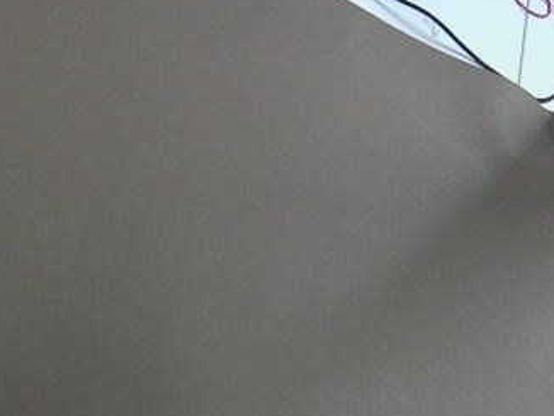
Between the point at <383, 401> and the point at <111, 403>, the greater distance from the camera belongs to the point at <383, 401>.
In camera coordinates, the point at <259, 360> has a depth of 29 cm.
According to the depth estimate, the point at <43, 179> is 30 cm from the camera.
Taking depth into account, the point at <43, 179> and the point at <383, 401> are 15 cm apart.
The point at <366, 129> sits 38 cm from the camera.
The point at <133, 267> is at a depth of 29 cm.
